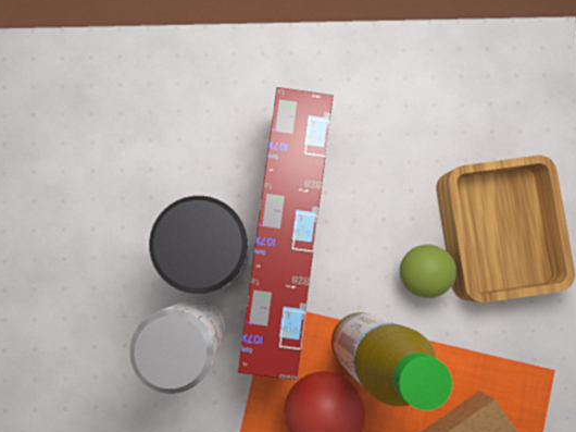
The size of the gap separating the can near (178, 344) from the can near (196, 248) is 0.4 inches.
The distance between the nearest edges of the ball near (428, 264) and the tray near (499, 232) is 0.2 inches.
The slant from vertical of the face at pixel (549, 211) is 0 degrees.
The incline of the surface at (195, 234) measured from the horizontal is 0 degrees.
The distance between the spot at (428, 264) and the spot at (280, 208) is 5.3 inches.
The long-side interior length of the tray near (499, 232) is 4.2 inches.
